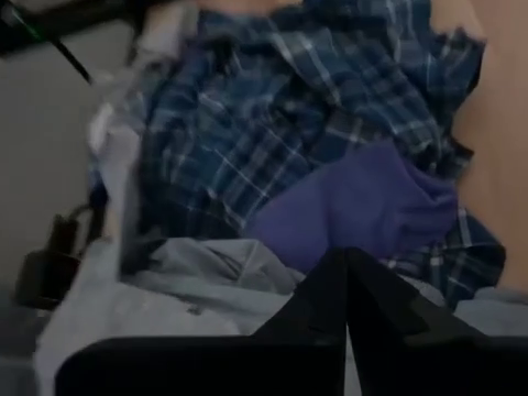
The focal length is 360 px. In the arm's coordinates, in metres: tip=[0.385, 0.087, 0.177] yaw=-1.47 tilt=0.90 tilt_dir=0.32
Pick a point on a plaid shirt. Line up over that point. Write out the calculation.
Plaid shirt: pixel (304, 83)
Spot straight below the gripper: (390, 341)
Offset right in the image: about -0.040 m
Offset up in the image: about 0.175 m
Image right, in the arm's axes = (cos(yaw), sin(yaw)) = (cos(-1.47), sin(-1.47)) = (0.101, -0.995)
Image up, in the arm's axes = (-sin(yaw), cos(yaw)) = (0.995, 0.101)
Move = offset right * image right + offset up * image up = -0.040 * (0.101, -0.995) + 0.175 * (0.995, 0.101) = (0.170, 0.057) m
New position = tip + move = (0.385, 0.087) + (0.170, 0.057) = (0.555, 0.144) m
Length of the move = sqrt(0.170^2 + 0.057^2) = 0.179 m
Lined up to begin with (within 0.02 m)? 0.179 >= 0.02, so no
